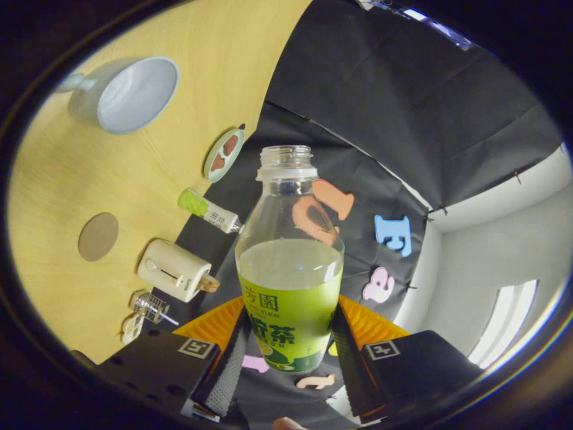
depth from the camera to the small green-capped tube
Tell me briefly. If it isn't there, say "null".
It's roughly 494 millimetres from the lens.
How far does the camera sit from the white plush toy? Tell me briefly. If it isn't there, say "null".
null
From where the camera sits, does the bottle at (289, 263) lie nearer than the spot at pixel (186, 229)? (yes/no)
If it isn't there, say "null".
yes
